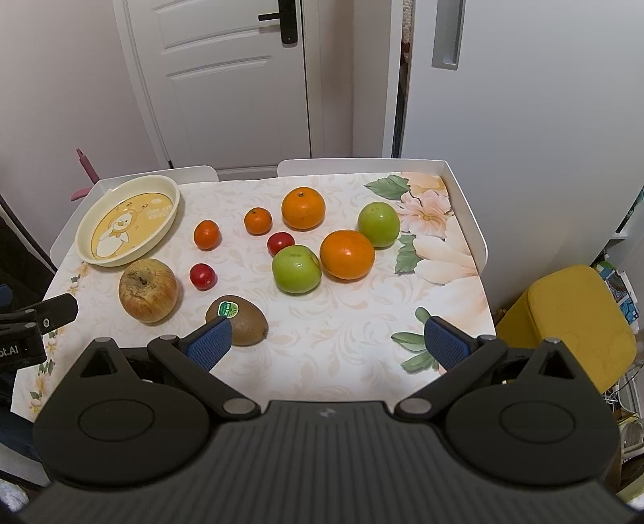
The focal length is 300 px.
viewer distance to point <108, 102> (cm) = 90.8
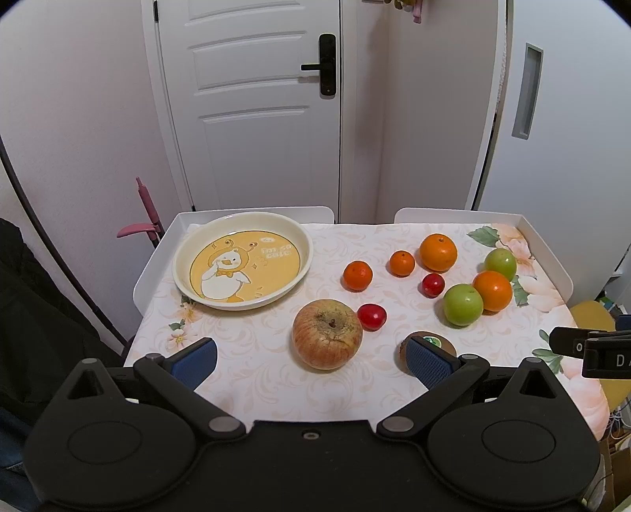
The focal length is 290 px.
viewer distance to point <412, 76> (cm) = 71.6
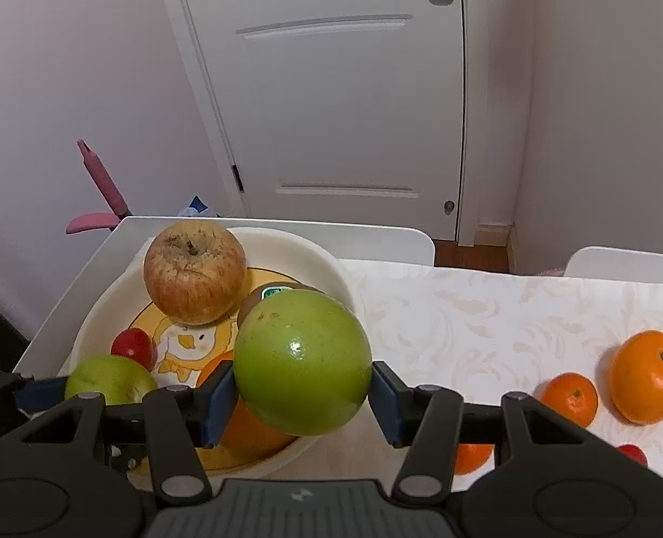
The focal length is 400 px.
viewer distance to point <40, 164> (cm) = 65.5
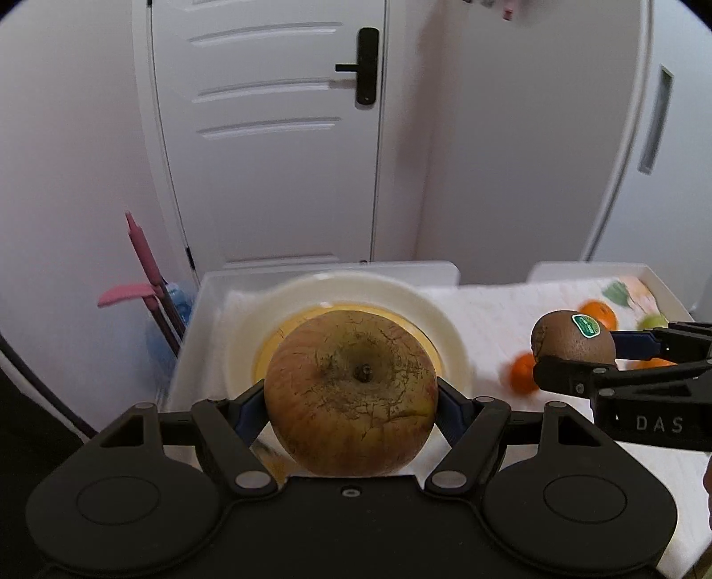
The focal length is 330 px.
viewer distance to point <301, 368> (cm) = 11.2
